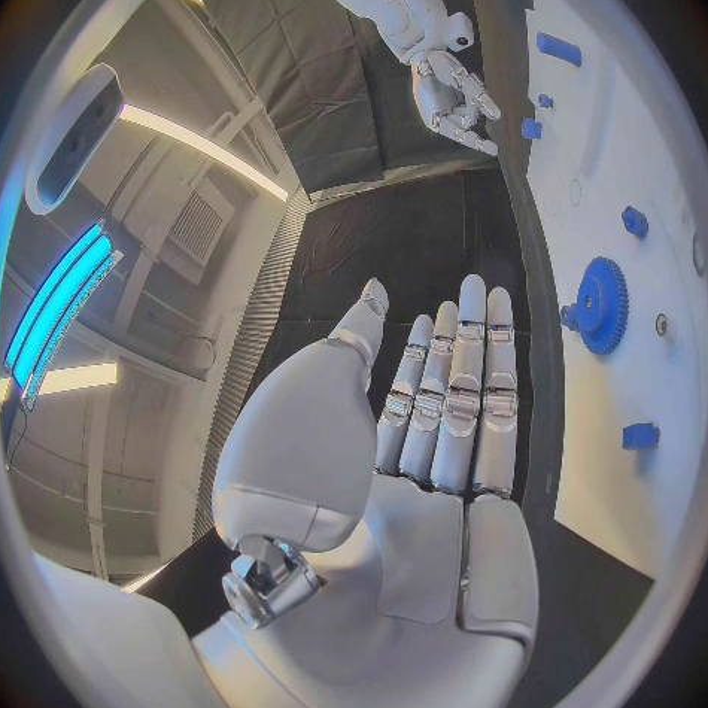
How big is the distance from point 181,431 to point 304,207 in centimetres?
193.6

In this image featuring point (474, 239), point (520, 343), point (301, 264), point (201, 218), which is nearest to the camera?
point (520, 343)

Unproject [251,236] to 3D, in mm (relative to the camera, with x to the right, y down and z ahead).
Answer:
(-1123, -1031, 1919)

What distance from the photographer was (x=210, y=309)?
167.1 cm

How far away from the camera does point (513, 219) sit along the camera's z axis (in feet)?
2.050

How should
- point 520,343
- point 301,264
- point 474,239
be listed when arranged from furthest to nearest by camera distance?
point 301,264 > point 474,239 > point 520,343

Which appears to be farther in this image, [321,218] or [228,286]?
[228,286]

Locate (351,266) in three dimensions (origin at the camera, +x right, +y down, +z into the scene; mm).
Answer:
(-17, -378, 1050)

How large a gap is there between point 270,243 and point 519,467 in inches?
86.65

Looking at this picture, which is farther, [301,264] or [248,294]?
[248,294]

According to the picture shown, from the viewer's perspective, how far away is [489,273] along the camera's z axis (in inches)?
25.27

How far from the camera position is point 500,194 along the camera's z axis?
68.3cm

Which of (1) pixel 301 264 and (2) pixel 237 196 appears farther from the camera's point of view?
(2) pixel 237 196

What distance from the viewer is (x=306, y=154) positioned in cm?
107.2

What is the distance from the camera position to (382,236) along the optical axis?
988 mm

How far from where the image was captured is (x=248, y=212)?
6.455 feet

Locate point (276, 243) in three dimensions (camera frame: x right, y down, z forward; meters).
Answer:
(-0.705, -0.804, 1.671)

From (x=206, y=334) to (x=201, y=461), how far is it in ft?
3.028

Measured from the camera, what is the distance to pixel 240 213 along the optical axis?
1.929 metres

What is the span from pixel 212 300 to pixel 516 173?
2.227 metres

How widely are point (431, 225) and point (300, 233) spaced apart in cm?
104.2

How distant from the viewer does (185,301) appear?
1571mm

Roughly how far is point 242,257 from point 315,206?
93.7 centimetres
